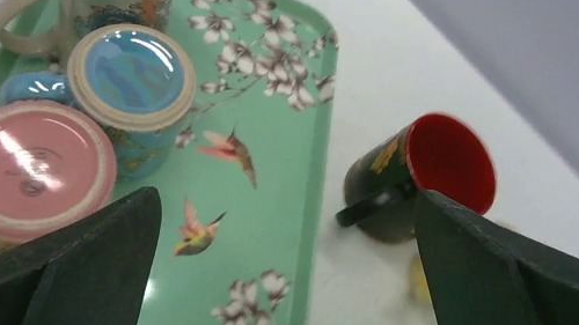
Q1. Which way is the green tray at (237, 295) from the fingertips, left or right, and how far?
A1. 0.047 meters to the left

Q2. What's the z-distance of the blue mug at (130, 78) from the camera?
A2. 0.301 meters

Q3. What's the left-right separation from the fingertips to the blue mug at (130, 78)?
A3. 0.107 meters to the left

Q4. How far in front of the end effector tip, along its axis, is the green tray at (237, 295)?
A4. 0.070 meters

